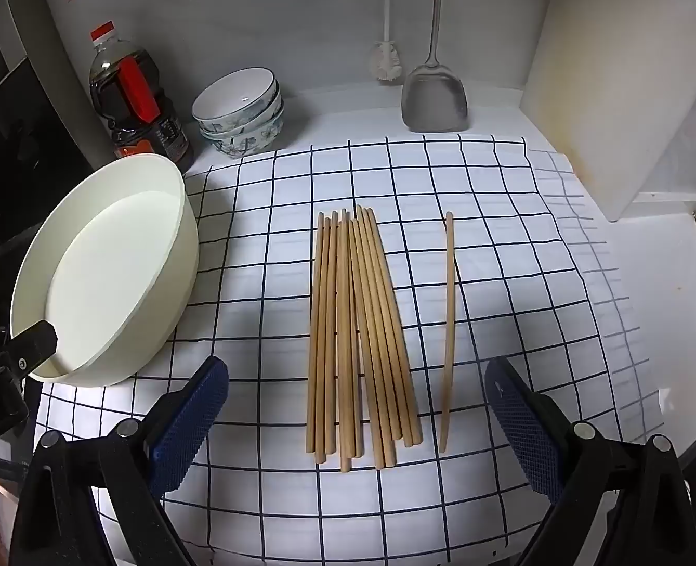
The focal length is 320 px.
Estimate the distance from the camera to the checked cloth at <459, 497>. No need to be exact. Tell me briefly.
That's 20 cm.
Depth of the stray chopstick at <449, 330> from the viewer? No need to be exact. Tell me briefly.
It's 27 cm away.
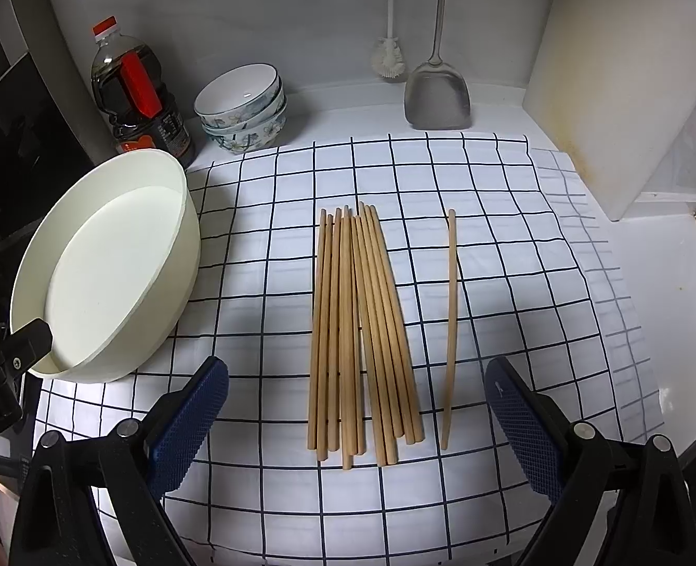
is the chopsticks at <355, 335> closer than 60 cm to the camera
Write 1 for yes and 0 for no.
1
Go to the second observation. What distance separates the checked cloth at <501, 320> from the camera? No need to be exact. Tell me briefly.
27 cm from the camera.
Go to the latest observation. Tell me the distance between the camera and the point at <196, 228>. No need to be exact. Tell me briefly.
I'd estimate 30 cm.
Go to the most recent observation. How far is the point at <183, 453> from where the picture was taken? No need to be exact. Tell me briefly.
The point at <183, 453> sits about 7 cm away.
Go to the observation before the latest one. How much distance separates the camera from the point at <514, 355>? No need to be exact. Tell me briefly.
That's 25 cm.
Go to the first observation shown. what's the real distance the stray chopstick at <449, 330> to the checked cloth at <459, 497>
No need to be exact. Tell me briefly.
~14 cm
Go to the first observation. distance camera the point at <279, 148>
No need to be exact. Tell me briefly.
I'd estimate 41 cm.
